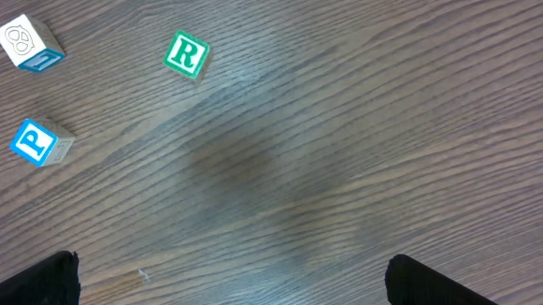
<question>Quick check: width of the white-faced cube at pixel (24, 36)?
a: 3.9 centimetres b: 5.7 centimetres c: 2.7 centimetres d: 1.8 centimetres</question>
<answer>a</answer>
<question>Guess how far the white-faced cube at pixel (24, 36) is from the lens.
a: 33.6 centimetres b: 70.7 centimetres c: 23.2 centimetres d: 48.8 centimetres</question>
<answer>c</answer>
